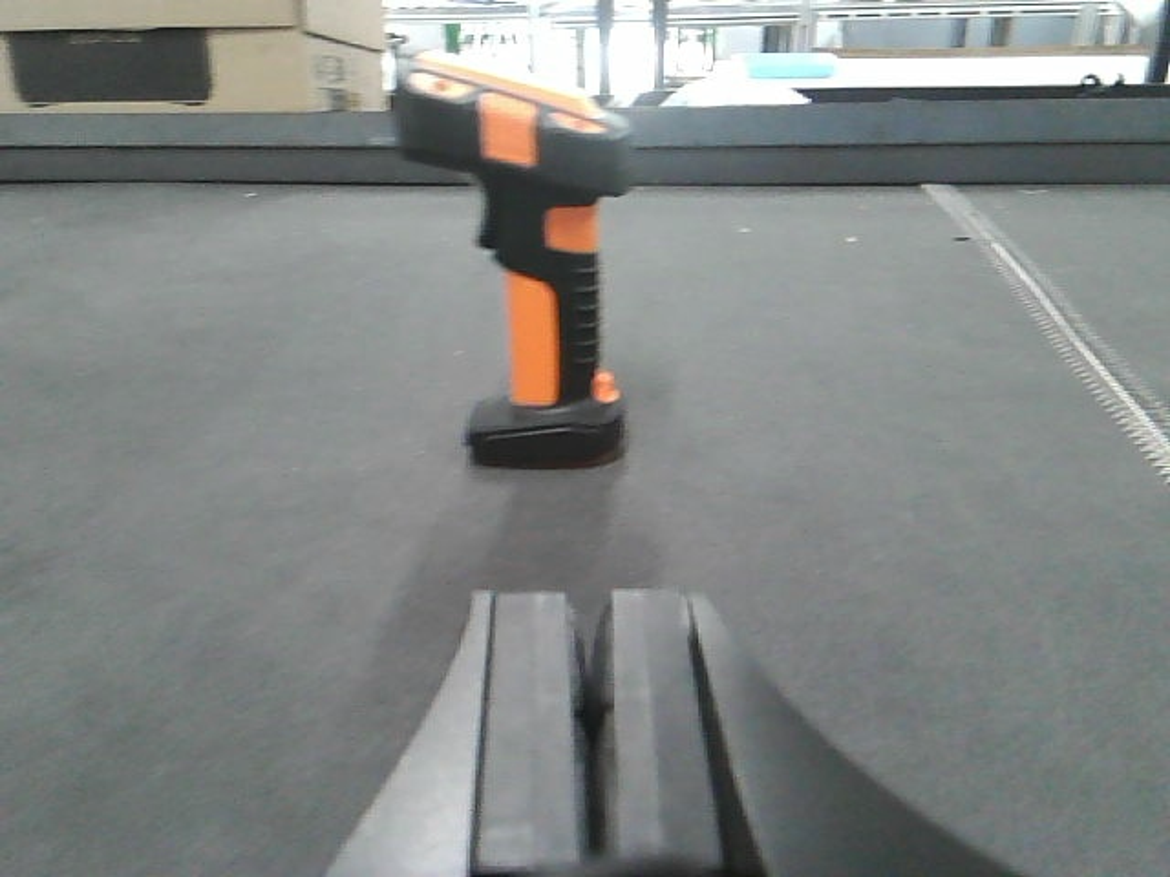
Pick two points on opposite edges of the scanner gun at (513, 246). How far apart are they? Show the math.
Physical size ≈ 17.7 cm
Endpoints: (507, 70), (521, 467)
Apparent size = √((521 − 507)² + (467 − 70)²) = 397 px
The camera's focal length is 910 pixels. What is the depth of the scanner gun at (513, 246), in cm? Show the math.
Depth = focal length × physical size / apparent size = 910 × 17.7 / 397 = 40.6 cm
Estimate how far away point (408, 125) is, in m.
0.36
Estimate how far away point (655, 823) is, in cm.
7.7
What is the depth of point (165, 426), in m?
0.49
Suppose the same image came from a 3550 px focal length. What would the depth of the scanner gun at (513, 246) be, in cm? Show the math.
Depth = focal length × physical size / apparent size = 3550 × 17.7 / 397 = 158.3 cm
